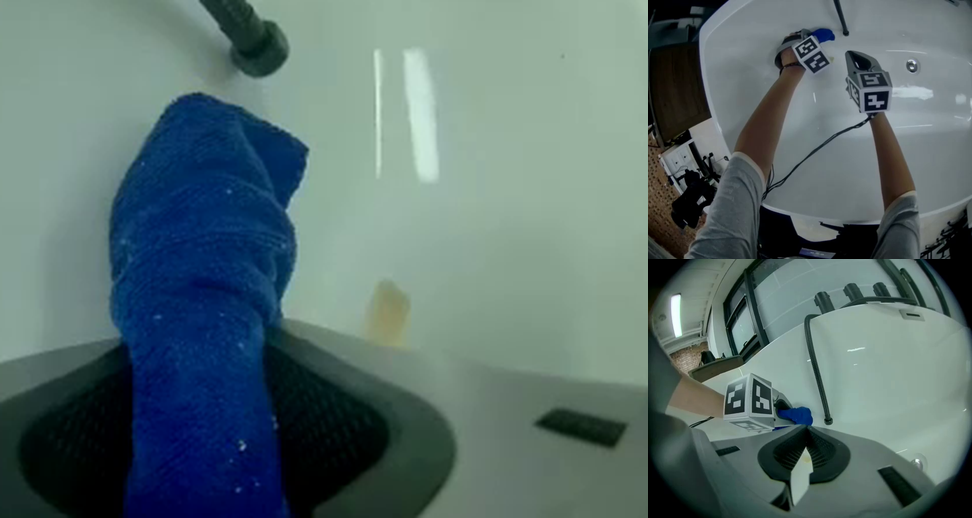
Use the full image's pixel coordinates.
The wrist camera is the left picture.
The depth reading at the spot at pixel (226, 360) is 8.1 cm.
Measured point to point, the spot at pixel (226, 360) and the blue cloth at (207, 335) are 0.7 cm apart.
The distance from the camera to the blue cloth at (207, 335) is 8.0 cm.
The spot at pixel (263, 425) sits 8.5 cm from the camera.
